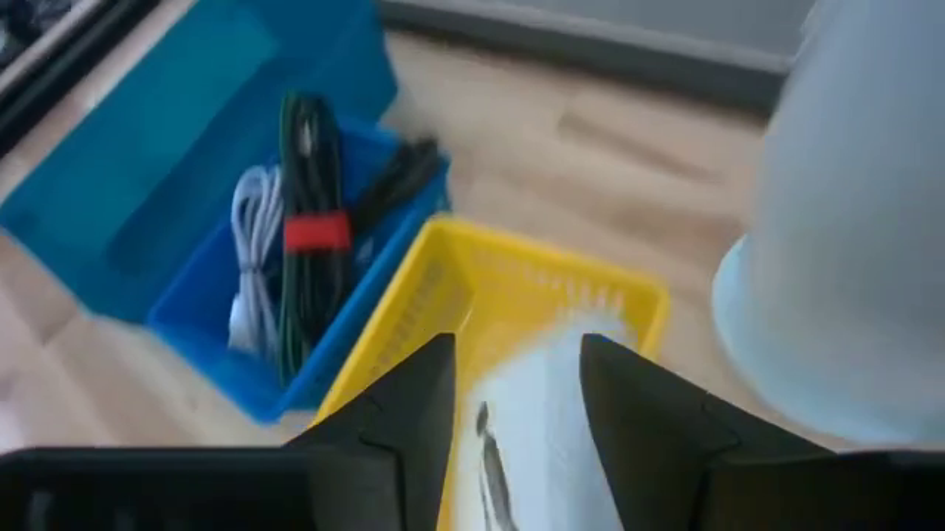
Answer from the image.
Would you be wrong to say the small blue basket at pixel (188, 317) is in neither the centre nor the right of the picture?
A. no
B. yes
A.
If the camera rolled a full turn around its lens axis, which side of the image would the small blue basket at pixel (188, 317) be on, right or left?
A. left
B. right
A.
